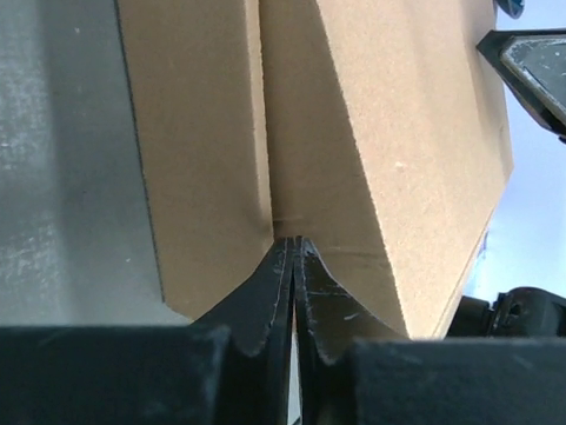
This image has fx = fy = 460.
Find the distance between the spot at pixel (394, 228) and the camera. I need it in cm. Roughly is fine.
15 centimeters

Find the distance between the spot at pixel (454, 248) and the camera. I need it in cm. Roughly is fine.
19 centimeters

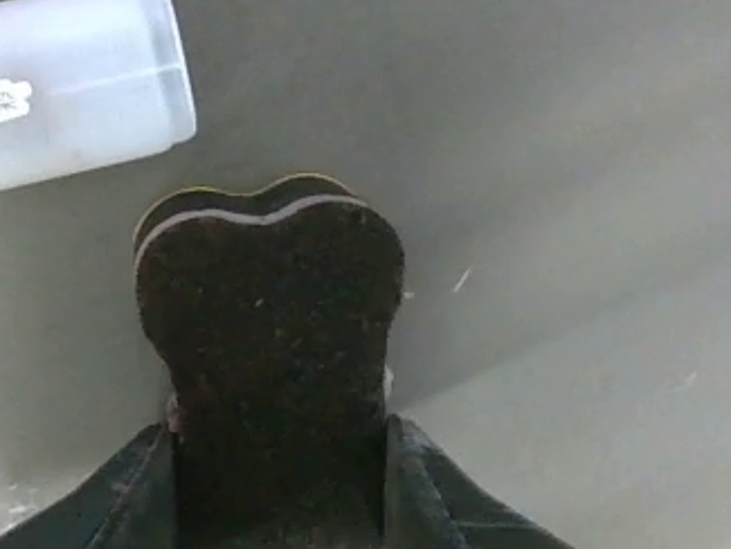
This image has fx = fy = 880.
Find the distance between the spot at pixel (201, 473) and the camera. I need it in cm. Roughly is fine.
13 centimeters

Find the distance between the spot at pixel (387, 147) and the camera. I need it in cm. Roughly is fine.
14 centimeters

